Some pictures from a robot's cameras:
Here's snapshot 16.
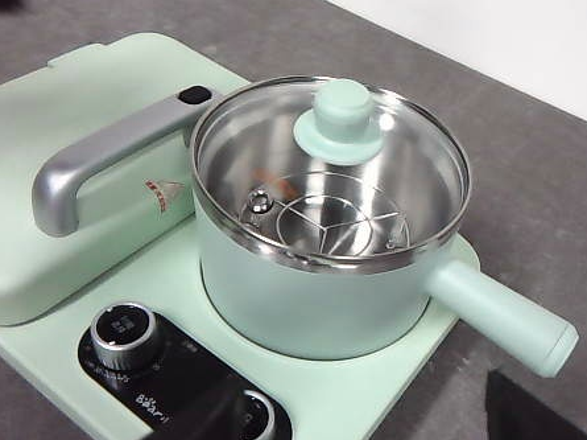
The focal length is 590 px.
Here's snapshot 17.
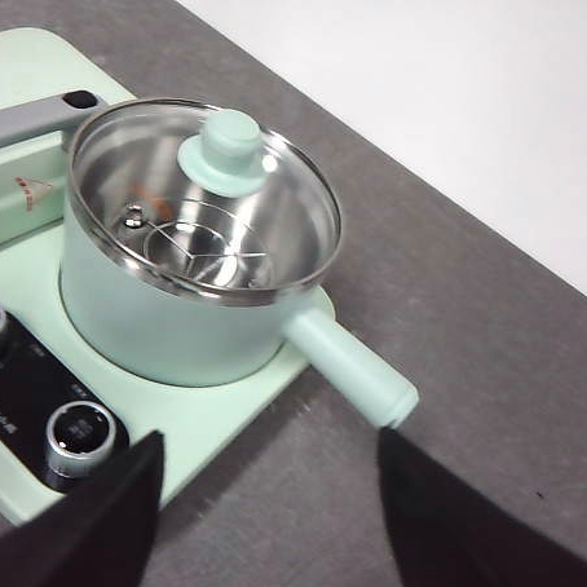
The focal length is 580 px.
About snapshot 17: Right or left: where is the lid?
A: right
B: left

B

